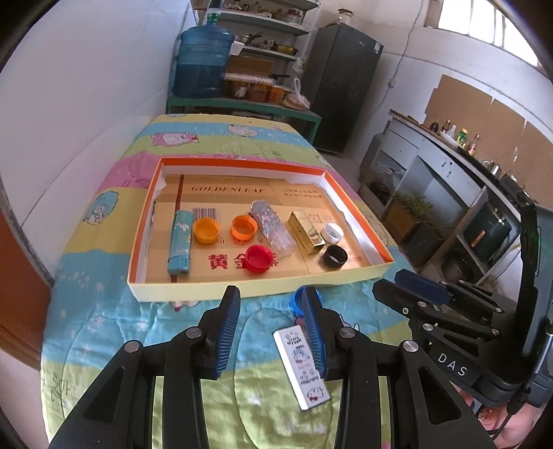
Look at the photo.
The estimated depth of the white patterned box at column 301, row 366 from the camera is 6.0 in.
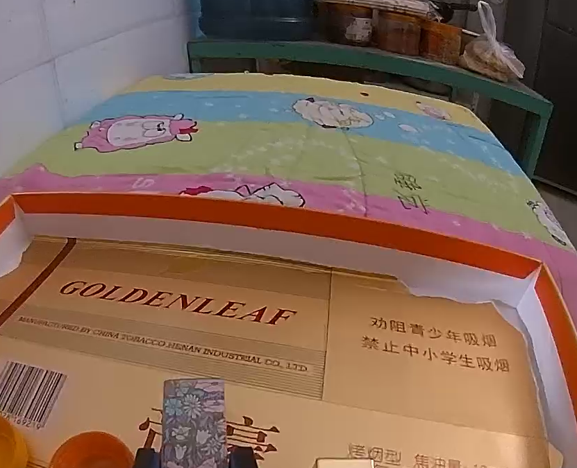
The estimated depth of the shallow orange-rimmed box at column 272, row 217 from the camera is 8.3 in.
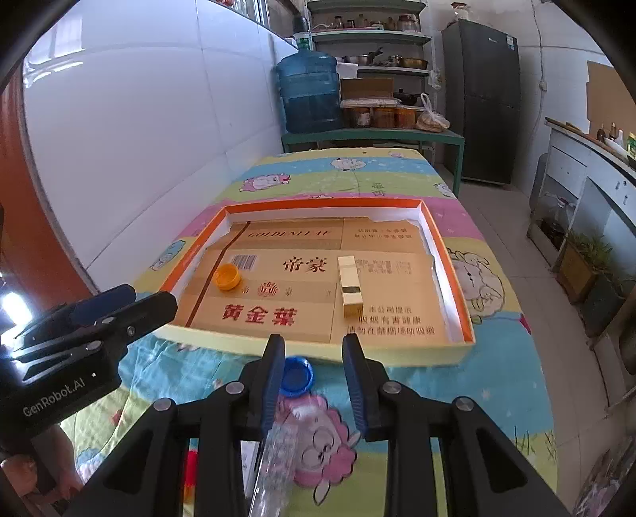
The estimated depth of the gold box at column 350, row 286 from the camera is 8.6 in.
